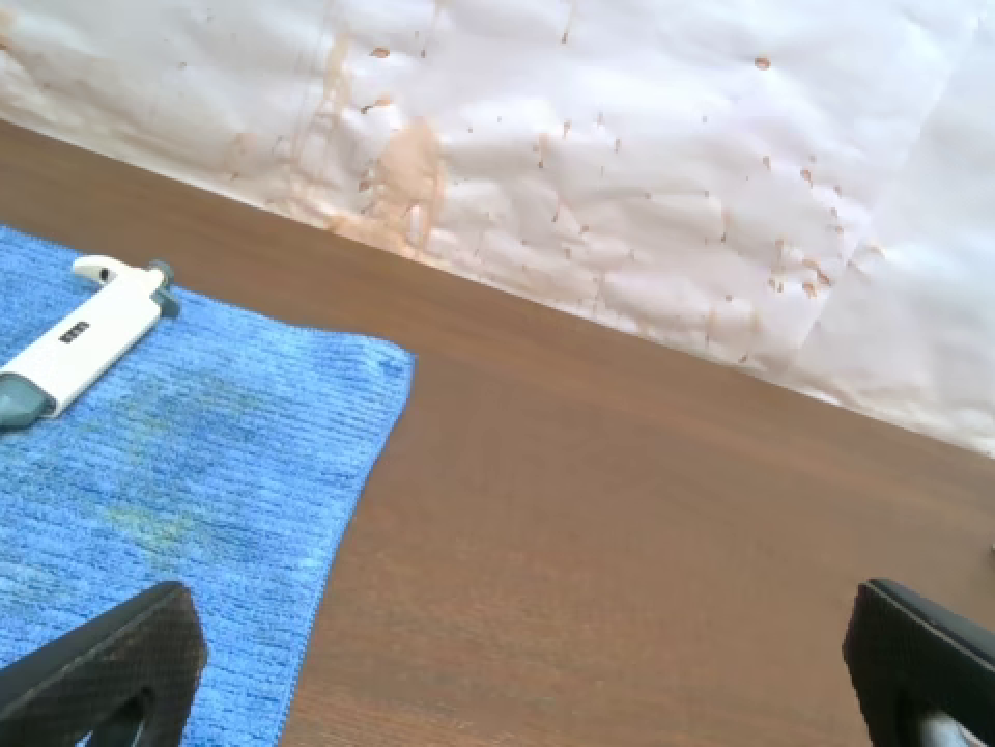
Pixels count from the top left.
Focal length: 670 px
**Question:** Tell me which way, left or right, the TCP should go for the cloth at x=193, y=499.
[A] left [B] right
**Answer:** [A]

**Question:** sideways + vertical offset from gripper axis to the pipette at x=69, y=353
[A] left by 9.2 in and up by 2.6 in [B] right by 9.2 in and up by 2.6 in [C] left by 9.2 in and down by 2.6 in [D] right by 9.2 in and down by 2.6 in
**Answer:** [C]

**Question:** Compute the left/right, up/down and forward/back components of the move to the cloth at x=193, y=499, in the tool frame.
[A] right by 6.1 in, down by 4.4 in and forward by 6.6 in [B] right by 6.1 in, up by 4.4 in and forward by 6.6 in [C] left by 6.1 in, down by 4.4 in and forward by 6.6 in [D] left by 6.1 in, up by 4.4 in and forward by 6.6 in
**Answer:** [C]

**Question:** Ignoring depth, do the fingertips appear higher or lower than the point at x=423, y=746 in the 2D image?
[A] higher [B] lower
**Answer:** [A]

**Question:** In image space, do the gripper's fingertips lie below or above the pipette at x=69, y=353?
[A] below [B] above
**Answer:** [A]

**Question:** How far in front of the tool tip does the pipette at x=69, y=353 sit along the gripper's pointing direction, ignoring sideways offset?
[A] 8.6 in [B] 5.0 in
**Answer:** [A]

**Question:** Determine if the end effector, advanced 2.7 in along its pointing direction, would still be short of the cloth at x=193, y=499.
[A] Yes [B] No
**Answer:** [A]

